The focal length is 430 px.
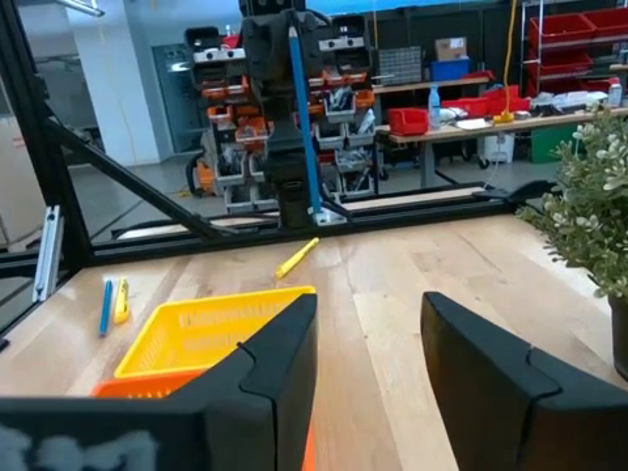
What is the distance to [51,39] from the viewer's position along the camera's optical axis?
15.686 feet

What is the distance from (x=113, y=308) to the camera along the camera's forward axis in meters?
0.543

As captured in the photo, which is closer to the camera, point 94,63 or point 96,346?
point 96,346

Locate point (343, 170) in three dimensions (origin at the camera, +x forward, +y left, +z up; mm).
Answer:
(2282, -160, 349)

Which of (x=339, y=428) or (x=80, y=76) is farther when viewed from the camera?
(x=80, y=76)

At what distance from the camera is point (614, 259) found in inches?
9.74

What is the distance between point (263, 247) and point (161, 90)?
499.2 centimetres

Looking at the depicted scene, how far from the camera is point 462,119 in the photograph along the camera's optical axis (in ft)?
7.906

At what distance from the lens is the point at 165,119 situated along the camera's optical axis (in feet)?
16.822

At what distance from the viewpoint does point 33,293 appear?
596 mm

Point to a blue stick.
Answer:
(304, 118)

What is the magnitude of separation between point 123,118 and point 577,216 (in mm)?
5522

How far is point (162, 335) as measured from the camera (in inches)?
15.57

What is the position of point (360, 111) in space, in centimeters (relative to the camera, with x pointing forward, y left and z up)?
(218.7, -24.2, 64.2)

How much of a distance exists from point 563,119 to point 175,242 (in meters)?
2.366

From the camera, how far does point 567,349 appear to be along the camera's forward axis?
36.0 centimetres

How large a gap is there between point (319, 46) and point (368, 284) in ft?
0.906

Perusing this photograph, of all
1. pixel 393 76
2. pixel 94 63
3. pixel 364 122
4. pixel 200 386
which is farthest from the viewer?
pixel 94 63
